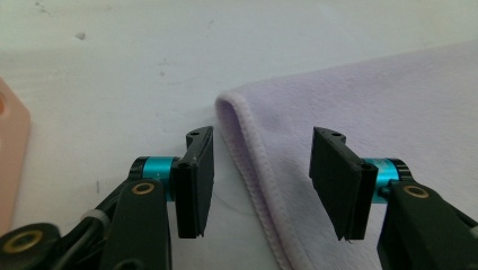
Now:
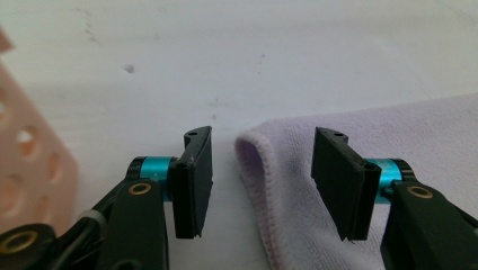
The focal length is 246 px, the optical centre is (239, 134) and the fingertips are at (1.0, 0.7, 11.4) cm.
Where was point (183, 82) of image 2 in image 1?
[133, 46]
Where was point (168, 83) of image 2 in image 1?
[119, 48]
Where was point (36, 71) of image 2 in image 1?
out of view
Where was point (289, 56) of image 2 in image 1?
[236, 22]
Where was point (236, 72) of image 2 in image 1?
[185, 36]
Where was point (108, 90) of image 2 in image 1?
[60, 55]
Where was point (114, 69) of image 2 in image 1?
[65, 36]
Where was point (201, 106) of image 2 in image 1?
[150, 65]
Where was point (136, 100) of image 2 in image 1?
[88, 63]
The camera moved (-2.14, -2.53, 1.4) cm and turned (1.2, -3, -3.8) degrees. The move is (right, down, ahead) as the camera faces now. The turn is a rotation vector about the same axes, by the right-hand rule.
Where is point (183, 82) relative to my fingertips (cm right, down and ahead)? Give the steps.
Match in image 1: (133, 46)
Lens distortion: small
With the camera's turn undone = (133, 46) rotated by (-1.2, 3, 3.8) degrees = (154, 47)
Parallax in y = 47 - 82 = -35 px
Pixels from centre = 47 - 134 = -87 px
Depth = (focal length * move down - pixels from centre * move ahead) / parallax = (246 * (-2.53) - (-87) * 1.4) / (-35) = (-622.38 - (-121.8)) / (-35) = -500.58 / (-35) = 14.3 cm
Right of the camera = (x - centre x) * depth / focal length = (183 - 239) * 14.3 / 246 = -3.3 cm
Down from the camera = (y - centre y) * depth / focal length = (82 - 134) * 14.3 / 246 = -3.0 cm
From the fingertips = (right, down, depth) - fingertips = (-3.3, -3.0, 14.3) - (1.0, 0.7, 11.4) = (-4.3, -3.7, 2.9) cm
Between the fingers? no
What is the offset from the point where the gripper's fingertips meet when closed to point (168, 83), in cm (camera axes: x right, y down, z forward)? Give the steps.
Match in image 1: (119, 48)
Lens distortion: small
With the camera's turn undone = (119, 48) rotated by (-1.2, 3, 3.8) degrees = (141, 49)
Parallax in y = 49 - 83 = -34 px
Pixels from centre = 49 - 134 = -85 px
Depth = (focal length * move down - pixels from centre * move ahead) / parallax = (246 * (-2.53) - (-85) * 1.4) / (-34) = (-622.38 - (-119)) / (-34) = -503.38 / (-34) = 14.8 cm
Right of the camera = (x - centre x) * depth / focal length = (168 - 239) * 14.8 / 246 = -4.3 cm
Down from the camera = (y - centre y) * depth / focal length = (83 - 134) * 14.8 / 246 = -3.1 cm
From the fingertips = (right, down, depth) - fingertips = (-4.3, -3.1, 14.8) - (1.0, 0.7, 11.4) = (-5.3, -3.8, 3.4) cm
Between the fingers? no
